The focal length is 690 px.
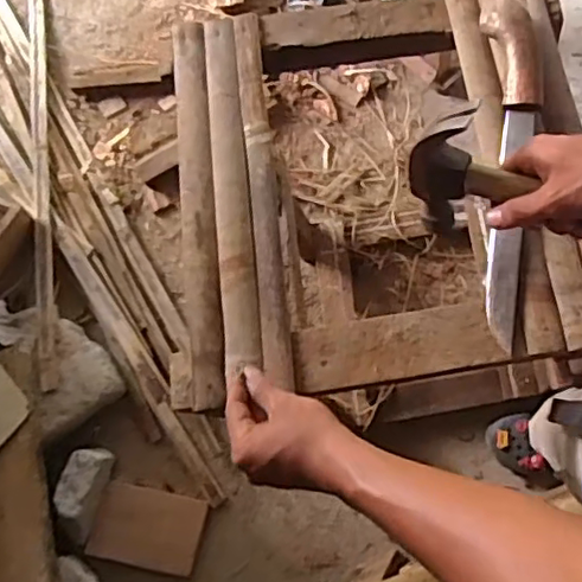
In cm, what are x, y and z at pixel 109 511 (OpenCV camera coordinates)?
(-31.7, 39.1, 143.1)

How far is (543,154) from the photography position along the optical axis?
475 mm

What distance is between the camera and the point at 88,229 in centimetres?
157.0

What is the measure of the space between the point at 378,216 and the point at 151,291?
0.50 meters

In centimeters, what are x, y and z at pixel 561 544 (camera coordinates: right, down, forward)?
(14.1, 12.9, 36.4)

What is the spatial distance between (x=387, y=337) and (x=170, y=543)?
3.041ft

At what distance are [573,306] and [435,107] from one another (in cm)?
99.1

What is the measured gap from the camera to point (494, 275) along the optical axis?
0.64m

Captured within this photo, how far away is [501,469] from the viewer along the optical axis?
132.3 cm

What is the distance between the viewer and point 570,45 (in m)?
1.47

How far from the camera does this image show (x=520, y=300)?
2.061 feet

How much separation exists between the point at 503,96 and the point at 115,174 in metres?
1.11

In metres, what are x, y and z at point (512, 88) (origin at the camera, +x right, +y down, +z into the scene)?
(0.222, -0.203, 0.650)

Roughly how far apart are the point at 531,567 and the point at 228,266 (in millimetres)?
413

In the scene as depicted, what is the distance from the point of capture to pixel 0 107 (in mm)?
1695

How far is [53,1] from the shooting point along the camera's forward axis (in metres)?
1.77

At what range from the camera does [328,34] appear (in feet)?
2.43

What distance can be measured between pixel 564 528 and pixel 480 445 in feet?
3.29
